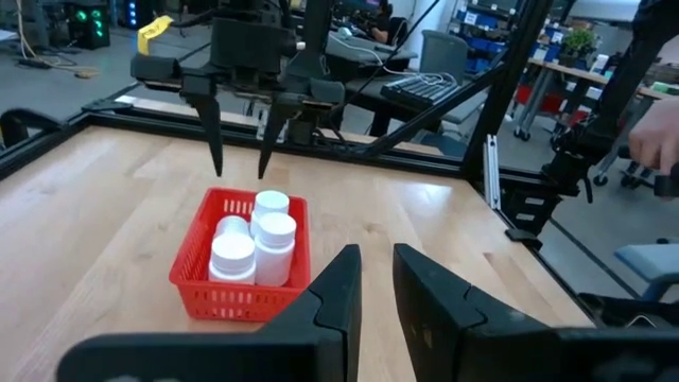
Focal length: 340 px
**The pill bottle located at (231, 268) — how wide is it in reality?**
3.7 cm

